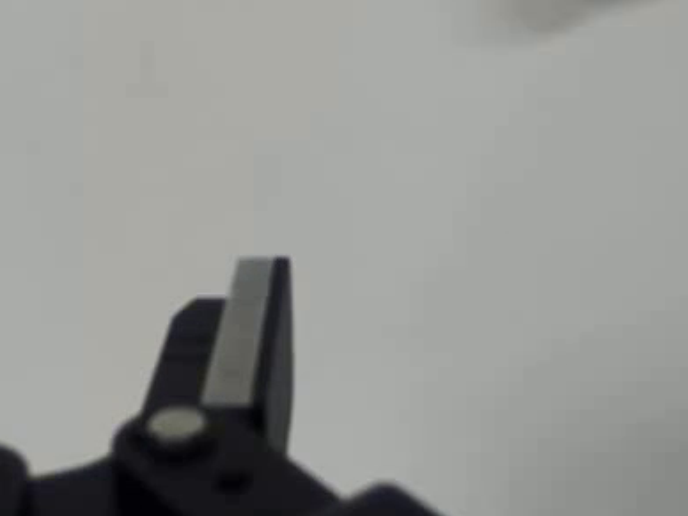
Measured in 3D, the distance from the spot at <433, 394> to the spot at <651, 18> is 110 mm.
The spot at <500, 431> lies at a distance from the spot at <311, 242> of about 76 mm.
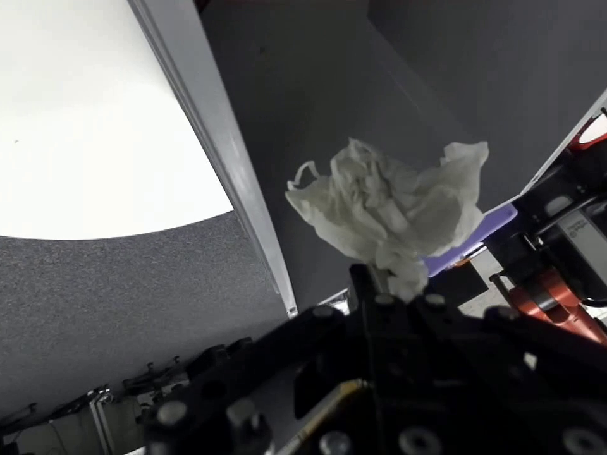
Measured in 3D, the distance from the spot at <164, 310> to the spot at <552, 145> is 3357 mm.
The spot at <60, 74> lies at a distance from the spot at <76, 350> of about 3227 mm.
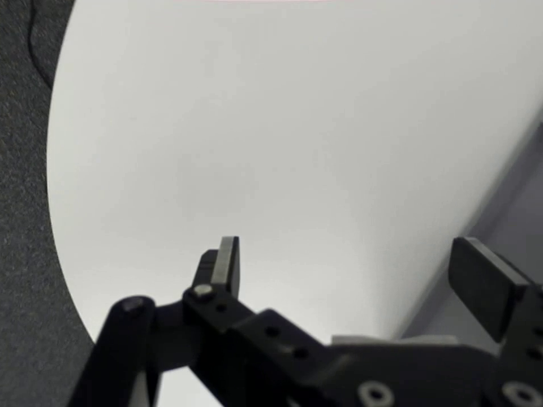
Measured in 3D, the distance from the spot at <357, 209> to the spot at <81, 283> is 377 mm.
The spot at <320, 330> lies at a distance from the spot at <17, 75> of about 1141 mm.
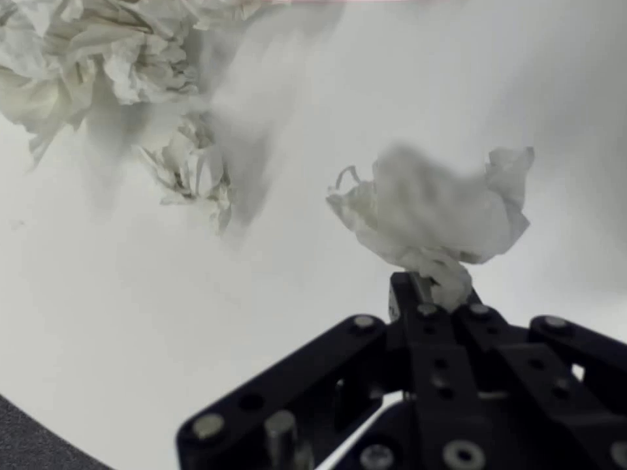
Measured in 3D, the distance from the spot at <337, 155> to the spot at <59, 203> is 154 mm.
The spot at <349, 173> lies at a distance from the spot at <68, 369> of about 228 mm.
